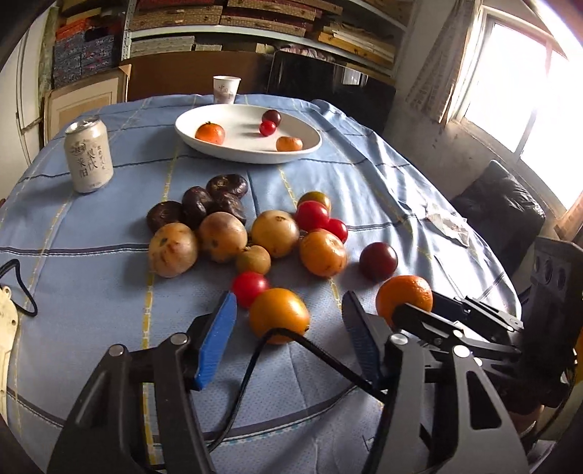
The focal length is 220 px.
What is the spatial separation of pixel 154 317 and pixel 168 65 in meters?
1.408

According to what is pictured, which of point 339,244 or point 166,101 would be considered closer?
point 339,244

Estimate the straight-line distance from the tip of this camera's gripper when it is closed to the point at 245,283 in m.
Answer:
0.041

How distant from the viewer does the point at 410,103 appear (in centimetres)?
125.5

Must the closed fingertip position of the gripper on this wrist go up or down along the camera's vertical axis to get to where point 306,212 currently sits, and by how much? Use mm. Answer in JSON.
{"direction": "up", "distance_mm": 61}

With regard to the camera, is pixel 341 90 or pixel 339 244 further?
pixel 341 90

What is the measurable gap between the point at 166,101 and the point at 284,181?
0.499 metres

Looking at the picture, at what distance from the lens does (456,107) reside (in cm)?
99.6

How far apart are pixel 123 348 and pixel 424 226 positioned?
0.391 meters

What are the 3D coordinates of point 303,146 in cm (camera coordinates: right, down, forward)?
(2.8, -16.9, 37.8)

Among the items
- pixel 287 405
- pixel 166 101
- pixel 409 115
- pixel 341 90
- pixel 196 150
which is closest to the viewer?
pixel 287 405

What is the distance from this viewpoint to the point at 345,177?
1.171 ft

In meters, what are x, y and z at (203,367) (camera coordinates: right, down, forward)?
(-0.030, 0.045, 0.066)

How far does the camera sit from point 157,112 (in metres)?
0.423

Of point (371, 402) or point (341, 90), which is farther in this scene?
point (341, 90)

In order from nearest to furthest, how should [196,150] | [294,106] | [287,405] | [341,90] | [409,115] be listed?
[287,405] < [196,150] < [294,106] < [341,90] < [409,115]

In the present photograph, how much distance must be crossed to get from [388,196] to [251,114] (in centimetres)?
33.4

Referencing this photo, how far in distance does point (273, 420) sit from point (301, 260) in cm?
13.2

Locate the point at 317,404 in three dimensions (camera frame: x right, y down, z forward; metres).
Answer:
(0.018, 0.104, 0.113)

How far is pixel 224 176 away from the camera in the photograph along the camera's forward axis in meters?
0.244

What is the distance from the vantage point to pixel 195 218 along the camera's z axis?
0.625 feet

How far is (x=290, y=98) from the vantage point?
647mm

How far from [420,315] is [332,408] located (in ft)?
0.273

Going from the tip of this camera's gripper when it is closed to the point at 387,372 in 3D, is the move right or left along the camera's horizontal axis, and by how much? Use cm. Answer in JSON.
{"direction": "right", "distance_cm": 3.4}

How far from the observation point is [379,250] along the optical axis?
20.2 centimetres

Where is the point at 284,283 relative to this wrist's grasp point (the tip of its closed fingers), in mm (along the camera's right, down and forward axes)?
(-3, 2, 59)

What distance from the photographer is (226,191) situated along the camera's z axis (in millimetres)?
211
